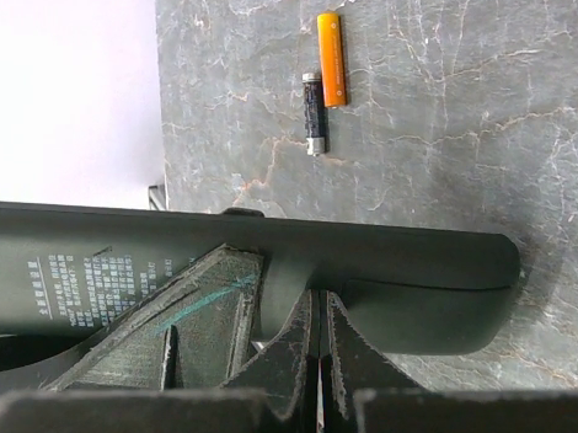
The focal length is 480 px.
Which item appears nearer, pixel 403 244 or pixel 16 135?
pixel 403 244

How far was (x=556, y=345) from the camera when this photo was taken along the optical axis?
15.2 cm

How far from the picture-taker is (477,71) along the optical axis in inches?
6.57

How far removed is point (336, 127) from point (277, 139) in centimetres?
7.0

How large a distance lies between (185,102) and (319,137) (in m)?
0.25

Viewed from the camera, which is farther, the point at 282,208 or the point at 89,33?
the point at 89,33

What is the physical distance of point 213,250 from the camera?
14.0cm

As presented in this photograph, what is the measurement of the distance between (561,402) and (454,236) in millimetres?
127

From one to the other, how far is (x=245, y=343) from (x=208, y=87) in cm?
30.1

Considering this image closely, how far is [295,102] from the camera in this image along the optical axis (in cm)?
28.3

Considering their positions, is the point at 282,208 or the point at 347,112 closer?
the point at 347,112

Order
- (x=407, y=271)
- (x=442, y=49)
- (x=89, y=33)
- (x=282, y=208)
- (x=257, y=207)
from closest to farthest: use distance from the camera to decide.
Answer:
(x=407, y=271) < (x=442, y=49) < (x=282, y=208) < (x=257, y=207) < (x=89, y=33)

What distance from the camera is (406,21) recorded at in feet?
0.64

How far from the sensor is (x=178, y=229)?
0.469 ft

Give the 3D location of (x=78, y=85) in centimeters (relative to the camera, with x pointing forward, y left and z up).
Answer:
(55.2, 23.0, 14.3)

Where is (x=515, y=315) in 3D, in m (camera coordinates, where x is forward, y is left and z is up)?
(0.165, -0.082, -0.036)

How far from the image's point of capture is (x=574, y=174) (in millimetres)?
140

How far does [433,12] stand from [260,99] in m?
0.16

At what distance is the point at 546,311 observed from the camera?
0.15m

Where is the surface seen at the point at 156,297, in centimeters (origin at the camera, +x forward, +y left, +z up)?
(14.4, 3.9, -2.4)

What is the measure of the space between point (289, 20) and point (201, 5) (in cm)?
14.7

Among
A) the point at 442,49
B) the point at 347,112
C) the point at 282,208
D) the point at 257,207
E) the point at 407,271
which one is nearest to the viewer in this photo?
the point at 407,271

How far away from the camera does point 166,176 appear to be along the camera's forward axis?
0.57 meters
